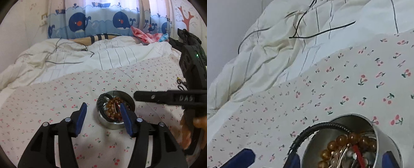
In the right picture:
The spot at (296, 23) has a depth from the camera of 66.6 cm.
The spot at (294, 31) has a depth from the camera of 66.6 cm.
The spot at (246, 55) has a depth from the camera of 69.7 cm.
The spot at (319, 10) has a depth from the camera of 61.7 cm.
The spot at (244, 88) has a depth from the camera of 67.0 cm.
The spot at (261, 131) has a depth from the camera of 44.8 cm.
